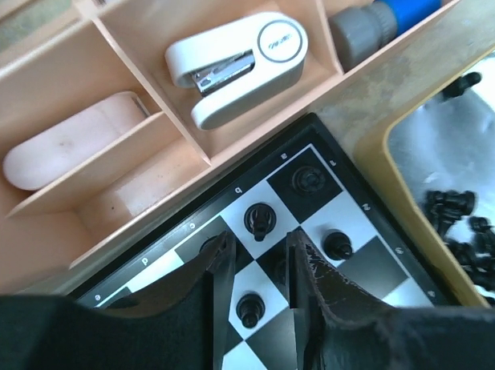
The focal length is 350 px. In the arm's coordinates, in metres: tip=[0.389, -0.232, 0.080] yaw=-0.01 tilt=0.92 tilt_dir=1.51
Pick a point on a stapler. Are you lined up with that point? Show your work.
Stapler: pixel (239, 61)
Where the gripper would land, going straight down: (263, 233)
Gap right in the image ≈ -0.012 m
Gap up in the image ≈ 0.082 m
Image right, in the arm's axes = (cos(yaw), sin(yaw)) = (cos(-0.01), sin(-0.01)) = (1.000, -0.010)
Image up, in the arm's axes = (-sin(yaw), cos(yaw)) = (0.010, 1.000)
Move = gap right · image right + gap up · image up = -0.012 · (1.000, -0.010) + 0.082 · (0.010, 1.000) = (-0.011, 0.082) m
Target = tip + move = (0.389, -0.232) + (-0.011, 0.082) = (0.378, -0.150) m
Length of the move = √((-0.011)² + 0.082²) = 0.083 m
Lined up (within 0.02 m)? 0.083 ≥ 0.02, so no
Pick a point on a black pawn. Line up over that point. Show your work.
Black pawn: pixel (251, 303)
Where the gripper would land, going straight down: (263, 233)
Gap right in the image ≈ -0.006 m
Gap up in the image ≈ -0.038 m
Image right, in the arm's axes = (cos(yaw), sin(yaw)) = (cos(-0.01), sin(-0.01)) = (1.000, -0.010)
Image up, in the arm's axes = (-sin(yaw), cos(yaw)) = (0.010, 1.000)
Move = gap right · image right + gap up · image up = -0.006 · (1.000, -0.010) + (-0.038) · (0.010, 1.000) = (-0.006, -0.038) m
Target = tip + move = (0.389, -0.232) + (-0.006, -0.038) = (0.383, -0.270) m
Length of the move = √((-0.006)² + (-0.038)²) = 0.038 m
Lined up before the move (within 0.02 m)? 0.038 ≥ 0.02, so no
